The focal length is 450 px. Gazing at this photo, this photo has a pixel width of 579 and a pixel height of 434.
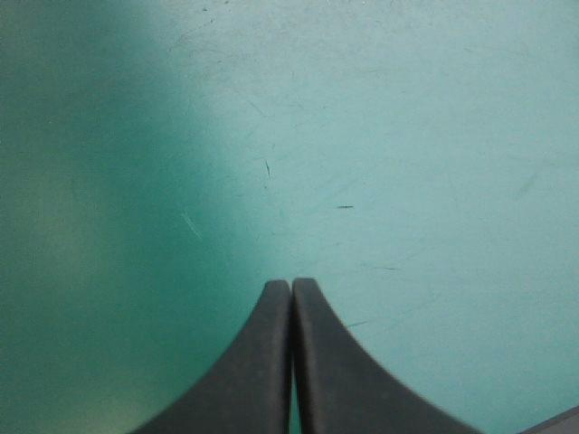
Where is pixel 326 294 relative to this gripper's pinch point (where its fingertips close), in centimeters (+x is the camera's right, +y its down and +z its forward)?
(1.9, 1.8, 10.4)

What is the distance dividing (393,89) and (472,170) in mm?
68

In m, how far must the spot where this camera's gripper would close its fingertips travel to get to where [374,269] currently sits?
0.115

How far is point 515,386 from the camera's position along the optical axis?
0.200m

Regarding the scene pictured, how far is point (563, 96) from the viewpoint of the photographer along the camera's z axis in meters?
0.258

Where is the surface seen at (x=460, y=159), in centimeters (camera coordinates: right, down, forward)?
(9.6, -1.9, 24.8)

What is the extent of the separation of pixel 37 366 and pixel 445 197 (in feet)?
0.734

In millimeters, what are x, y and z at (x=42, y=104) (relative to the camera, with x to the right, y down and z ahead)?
(-156, -58, 289)

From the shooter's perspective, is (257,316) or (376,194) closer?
(257,316)

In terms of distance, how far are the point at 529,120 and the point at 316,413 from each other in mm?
244

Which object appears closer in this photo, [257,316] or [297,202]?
[257,316]

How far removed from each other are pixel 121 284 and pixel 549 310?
21.0cm

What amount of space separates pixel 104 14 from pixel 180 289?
0.682ft

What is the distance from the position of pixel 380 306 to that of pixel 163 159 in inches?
5.80

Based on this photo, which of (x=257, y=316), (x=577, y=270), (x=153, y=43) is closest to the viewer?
(x=257, y=316)

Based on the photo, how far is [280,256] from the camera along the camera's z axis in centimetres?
23.4

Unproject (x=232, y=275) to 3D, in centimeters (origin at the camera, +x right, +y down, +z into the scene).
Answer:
(-2.7, 4.2, 23.2)

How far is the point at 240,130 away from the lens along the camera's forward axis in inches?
10.55

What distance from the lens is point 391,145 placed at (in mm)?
255

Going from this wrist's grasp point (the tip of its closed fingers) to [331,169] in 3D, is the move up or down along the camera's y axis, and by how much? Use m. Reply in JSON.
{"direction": "up", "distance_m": 0.046}

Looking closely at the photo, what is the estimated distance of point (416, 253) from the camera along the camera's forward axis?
228 millimetres

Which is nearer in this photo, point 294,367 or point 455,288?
point 294,367

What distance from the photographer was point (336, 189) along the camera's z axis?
247 mm

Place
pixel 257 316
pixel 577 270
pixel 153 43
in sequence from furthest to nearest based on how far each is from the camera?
1. pixel 153 43
2. pixel 577 270
3. pixel 257 316

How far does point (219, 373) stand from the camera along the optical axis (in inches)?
2.95

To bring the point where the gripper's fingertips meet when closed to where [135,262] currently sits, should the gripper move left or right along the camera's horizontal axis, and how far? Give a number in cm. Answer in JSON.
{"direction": "left", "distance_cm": 8.2}

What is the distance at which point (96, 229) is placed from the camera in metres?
0.249
